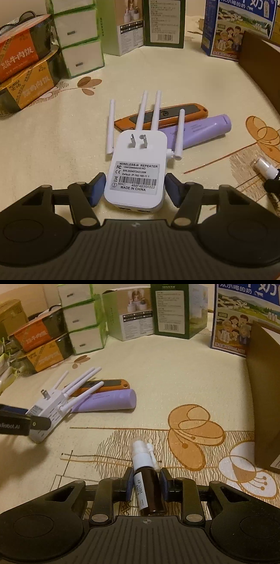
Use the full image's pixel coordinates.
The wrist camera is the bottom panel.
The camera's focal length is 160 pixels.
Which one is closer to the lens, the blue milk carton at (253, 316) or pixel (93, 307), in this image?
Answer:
the blue milk carton at (253, 316)
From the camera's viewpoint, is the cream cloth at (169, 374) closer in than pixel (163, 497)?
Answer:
nope
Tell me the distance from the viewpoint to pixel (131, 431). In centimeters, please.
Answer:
21.0 centimeters
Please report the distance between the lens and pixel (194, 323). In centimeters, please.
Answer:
43.9 centimeters
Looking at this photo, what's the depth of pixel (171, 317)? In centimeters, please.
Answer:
42.6 centimeters
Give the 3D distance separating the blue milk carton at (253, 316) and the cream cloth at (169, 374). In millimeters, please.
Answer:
289 millimeters
